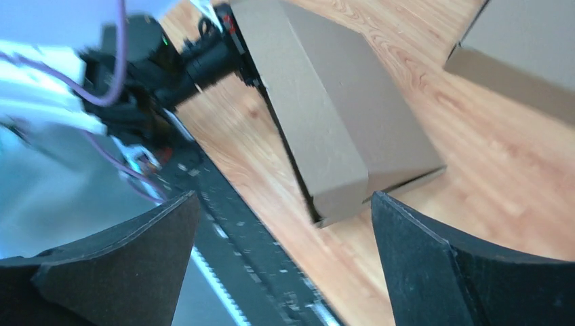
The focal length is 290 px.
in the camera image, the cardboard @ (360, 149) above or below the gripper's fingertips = Above
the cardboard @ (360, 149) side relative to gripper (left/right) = Right
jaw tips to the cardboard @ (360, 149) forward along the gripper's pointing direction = 11 centimeters
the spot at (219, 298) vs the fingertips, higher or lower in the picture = Lower
